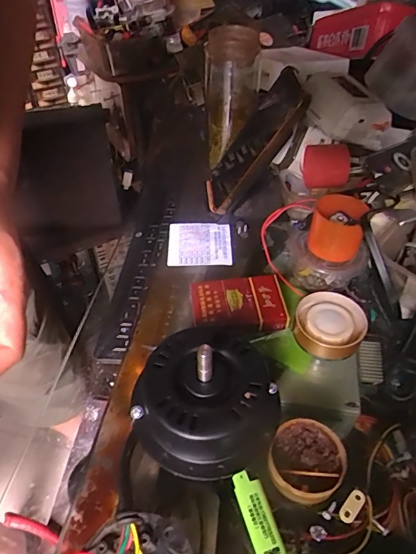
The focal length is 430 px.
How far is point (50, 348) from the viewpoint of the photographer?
2.153 ft

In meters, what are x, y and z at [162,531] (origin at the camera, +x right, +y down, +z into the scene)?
(-0.028, 0.155, 0.261)

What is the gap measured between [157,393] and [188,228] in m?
0.266

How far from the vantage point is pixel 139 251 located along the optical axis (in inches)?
25.37

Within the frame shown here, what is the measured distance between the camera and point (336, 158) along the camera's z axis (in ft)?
1.457

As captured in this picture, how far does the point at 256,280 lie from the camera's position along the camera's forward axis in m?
0.424

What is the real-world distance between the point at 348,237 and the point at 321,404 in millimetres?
160

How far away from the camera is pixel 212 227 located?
1.686ft

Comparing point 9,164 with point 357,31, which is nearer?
point 9,164

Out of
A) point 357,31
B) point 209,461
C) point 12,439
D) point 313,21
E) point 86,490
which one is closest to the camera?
point 209,461

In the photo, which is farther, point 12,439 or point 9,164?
point 12,439

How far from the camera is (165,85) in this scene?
0.774 metres

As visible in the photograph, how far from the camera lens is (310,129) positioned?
47.7 cm

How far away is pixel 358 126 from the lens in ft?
1.494

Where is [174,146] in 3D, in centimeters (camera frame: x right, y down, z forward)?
(-6.5, -25.1, 82.5)

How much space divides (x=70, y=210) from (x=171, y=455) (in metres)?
0.798

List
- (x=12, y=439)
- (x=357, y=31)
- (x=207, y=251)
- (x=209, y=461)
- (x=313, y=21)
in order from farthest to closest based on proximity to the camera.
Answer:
(x=12, y=439) > (x=313, y=21) > (x=357, y=31) > (x=207, y=251) > (x=209, y=461)

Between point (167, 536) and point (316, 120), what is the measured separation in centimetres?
41.6

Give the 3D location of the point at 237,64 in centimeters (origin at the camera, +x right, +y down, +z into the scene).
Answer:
(3.4, -23.9, 48.2)

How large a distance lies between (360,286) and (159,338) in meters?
0.211

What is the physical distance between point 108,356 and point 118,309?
2.93 inches

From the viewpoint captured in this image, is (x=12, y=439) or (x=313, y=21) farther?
(x=12, y=439)

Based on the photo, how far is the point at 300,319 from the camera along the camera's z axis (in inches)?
15.60
